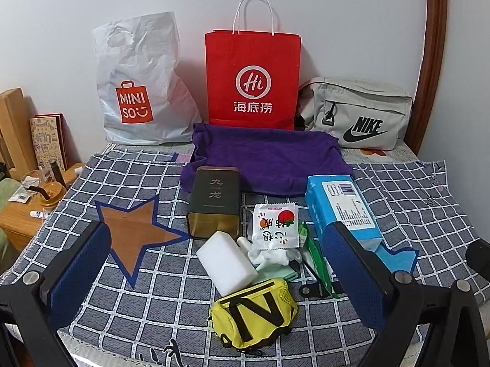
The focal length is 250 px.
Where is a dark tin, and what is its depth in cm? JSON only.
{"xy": [216, 201], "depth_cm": 37.9}
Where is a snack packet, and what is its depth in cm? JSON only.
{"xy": [273, 225], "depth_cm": 31.9}
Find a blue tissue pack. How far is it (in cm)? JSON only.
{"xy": [343, 209], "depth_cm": 35.8}
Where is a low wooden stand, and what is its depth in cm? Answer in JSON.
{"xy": [25, 209], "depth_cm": 62.8}
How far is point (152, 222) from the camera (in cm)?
41.7
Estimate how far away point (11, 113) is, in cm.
68.2
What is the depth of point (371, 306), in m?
0.060
